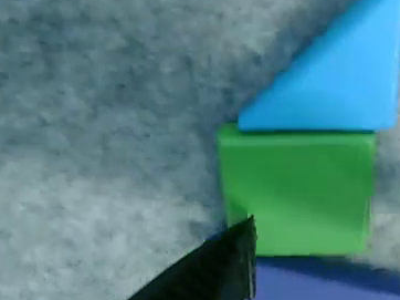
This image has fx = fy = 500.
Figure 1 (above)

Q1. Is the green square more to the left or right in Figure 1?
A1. right

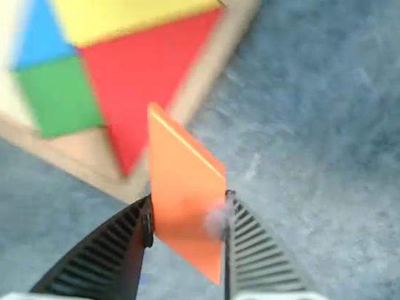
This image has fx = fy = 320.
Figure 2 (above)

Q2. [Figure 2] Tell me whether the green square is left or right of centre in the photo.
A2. left

